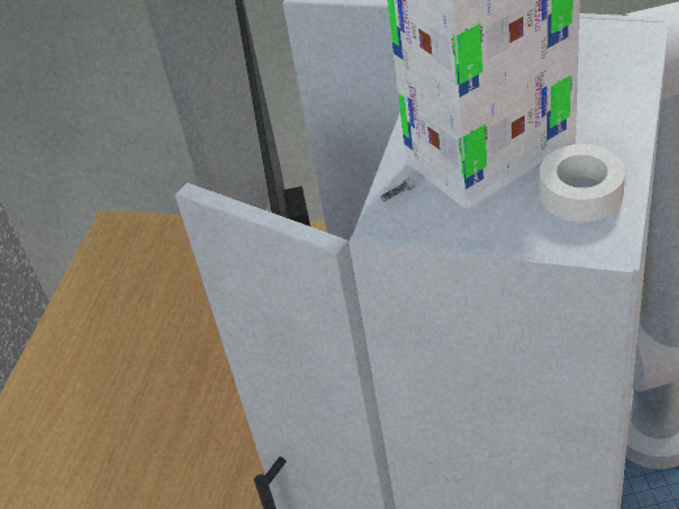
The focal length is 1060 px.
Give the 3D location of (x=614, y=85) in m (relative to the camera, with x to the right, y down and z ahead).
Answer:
(0.197, -0.121, 0.752)

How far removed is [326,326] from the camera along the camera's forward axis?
734 mm

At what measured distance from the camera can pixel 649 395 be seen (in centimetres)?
125.1

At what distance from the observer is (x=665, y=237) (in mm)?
1091

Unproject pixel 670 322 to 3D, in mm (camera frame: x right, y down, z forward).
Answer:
(366, 75, 1160)

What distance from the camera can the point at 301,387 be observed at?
0.815 meters

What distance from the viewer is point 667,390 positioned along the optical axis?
123.3 cm

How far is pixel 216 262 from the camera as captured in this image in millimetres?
760

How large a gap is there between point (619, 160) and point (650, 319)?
550mm

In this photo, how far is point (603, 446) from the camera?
75.1 cm

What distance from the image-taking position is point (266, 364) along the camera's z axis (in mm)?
822

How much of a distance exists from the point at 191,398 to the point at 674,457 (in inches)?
25.67

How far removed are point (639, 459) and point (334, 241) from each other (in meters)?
0.781

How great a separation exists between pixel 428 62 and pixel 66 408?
1.040m

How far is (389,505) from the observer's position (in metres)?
0.883

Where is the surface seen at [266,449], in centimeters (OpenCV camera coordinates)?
(-6.3, 16.9, 92.8)
